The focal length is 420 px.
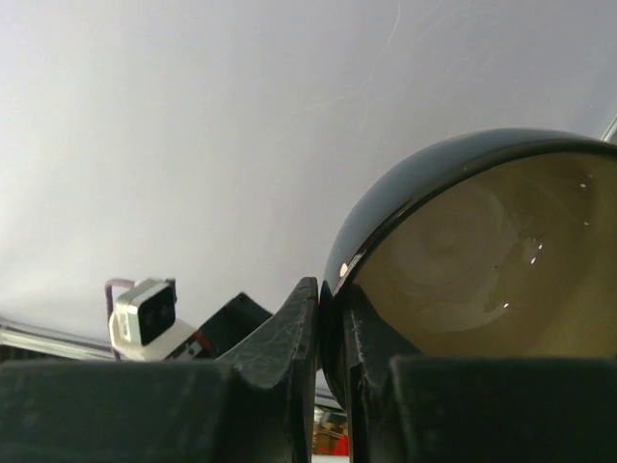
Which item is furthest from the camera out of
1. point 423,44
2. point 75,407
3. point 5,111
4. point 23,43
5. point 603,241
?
point 5,111

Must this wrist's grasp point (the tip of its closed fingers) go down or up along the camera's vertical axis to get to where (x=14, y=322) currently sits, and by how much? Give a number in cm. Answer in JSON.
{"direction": "down", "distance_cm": 16.1}

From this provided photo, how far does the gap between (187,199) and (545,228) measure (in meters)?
0.597

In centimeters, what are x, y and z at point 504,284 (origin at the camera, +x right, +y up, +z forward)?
(8.6, -2.3, 17.6)

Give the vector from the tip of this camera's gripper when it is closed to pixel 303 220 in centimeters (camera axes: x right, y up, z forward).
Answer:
(-1.5, 3.8, 54.0)

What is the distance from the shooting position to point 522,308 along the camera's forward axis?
0.176 metres

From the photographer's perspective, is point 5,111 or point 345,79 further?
point 5,111

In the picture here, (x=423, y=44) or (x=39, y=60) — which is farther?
(x=39, y=60)

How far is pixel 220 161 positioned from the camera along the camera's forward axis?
2.120 feet

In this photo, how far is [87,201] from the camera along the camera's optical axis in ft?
2.293

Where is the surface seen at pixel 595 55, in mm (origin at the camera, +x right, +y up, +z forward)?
(381, 234, 525)

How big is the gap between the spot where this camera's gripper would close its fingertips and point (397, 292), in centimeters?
3.6

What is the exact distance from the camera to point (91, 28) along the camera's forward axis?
1.846 feet

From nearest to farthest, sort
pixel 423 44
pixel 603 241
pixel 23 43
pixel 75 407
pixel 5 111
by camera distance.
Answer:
pixel 75 407, pixel 603 241, pixel 423 44, pixel 23 43, pixel 5 111

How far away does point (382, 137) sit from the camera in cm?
60.7

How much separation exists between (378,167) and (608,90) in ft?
1.095

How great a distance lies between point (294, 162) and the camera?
63.8 cm

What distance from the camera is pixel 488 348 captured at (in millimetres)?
180

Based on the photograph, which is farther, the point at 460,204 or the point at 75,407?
the point at 460,204

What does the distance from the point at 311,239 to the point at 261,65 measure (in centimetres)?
28.2

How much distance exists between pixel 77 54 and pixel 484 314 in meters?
0.622

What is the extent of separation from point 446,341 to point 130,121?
584mm

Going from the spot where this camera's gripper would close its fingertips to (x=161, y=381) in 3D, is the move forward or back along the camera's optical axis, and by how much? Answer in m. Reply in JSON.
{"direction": "back", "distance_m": 0.115}

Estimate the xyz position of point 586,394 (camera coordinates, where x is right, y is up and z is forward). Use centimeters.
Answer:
(2.2, -1.3, 3.1)

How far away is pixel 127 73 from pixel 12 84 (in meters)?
0.168

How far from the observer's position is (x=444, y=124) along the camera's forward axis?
58.9 centimetres

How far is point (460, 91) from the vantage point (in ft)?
1.849
